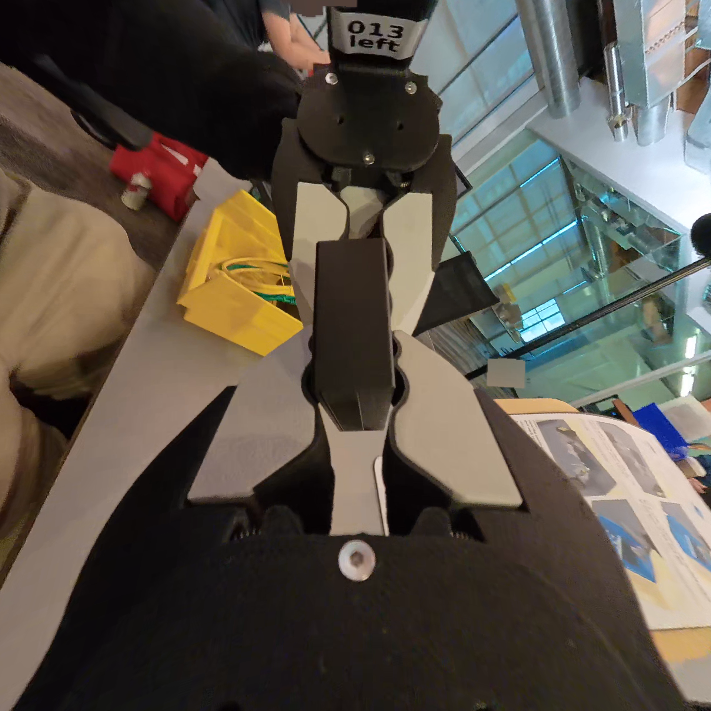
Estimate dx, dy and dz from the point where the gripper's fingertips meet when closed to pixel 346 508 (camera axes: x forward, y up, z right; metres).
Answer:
(0.290, -0.232, -0.014)

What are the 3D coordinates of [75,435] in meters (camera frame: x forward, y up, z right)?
(0.251, -0.067, -0.235)

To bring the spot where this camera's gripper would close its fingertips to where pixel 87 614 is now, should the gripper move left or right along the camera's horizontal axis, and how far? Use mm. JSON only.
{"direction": "left", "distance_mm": 42}

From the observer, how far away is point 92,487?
0.780 ft

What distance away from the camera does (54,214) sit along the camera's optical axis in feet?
0.998

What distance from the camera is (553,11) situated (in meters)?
3.080

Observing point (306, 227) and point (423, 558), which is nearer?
point (423, 558)

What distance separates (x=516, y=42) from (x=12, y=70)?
5.239 metres

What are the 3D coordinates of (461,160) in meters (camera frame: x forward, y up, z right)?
(4.740, 3.092, 1.680)

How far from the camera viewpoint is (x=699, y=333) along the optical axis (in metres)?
3.427

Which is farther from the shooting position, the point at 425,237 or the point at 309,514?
the point at 309,514

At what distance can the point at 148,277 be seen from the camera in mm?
408

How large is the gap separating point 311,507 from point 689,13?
4207 mm

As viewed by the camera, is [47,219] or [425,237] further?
[47,219]

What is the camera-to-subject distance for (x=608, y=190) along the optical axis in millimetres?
3939

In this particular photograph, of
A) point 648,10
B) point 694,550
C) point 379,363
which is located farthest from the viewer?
point 648,10

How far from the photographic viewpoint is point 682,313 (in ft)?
11.141

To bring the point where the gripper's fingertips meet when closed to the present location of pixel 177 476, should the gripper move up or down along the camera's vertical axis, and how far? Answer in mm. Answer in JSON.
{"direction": "down", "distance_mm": 37}

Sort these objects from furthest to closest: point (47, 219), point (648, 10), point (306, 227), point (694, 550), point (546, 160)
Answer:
point (546, 160) → point (648, 10) → point (694, 550) → point (47, 219) → point (306, 227)

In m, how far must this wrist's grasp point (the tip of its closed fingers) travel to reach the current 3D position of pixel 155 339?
0.300

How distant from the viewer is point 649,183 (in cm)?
283.8

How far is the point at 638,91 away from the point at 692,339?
9.025 ft

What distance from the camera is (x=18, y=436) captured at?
0.816ft

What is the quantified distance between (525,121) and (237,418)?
575.2 centimetres

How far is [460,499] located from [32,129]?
6.004 ft

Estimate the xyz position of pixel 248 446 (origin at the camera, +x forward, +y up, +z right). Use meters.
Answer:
(0.073, -0.022, -0.026)

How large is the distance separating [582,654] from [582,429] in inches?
23.62
